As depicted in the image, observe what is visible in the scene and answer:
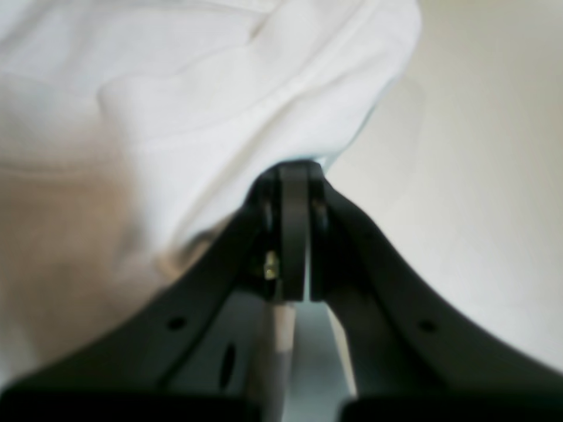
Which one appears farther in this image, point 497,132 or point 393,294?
point 497,132

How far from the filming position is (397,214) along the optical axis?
154 millimetres

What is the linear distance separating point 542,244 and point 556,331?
0.137 ft

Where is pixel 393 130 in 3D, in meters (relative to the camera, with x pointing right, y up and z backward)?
(0.058, 0.041, -0.161)

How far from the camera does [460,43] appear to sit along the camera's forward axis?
0.549 ft

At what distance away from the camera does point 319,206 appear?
93 mm

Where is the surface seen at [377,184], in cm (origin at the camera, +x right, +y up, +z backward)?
(4.8, 1.3, -15.7)

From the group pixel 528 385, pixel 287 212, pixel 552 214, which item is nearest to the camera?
pixel 528 385

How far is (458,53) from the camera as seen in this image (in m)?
0.166

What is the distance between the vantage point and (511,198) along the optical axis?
15.4cm

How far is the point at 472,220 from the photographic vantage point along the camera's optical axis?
0.153m

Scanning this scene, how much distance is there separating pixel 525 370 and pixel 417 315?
0.68 inches

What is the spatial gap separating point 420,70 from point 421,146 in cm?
4.2

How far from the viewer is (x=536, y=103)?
161mm

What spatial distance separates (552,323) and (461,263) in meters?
0.052

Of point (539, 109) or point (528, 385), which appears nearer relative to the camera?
point (528, 385)

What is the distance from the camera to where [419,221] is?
0.153 m

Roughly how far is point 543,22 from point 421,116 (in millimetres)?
93

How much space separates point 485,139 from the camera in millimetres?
159

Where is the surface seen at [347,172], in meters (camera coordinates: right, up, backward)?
(0.033, 0.019, -0.158)

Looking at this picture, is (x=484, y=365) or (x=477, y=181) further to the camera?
(x=477, y=181)

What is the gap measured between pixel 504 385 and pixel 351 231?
4.6 cm

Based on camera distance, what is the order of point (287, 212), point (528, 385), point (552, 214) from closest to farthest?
1. point (528, 385)
2. point (287, 212)
3. point (552, 214)
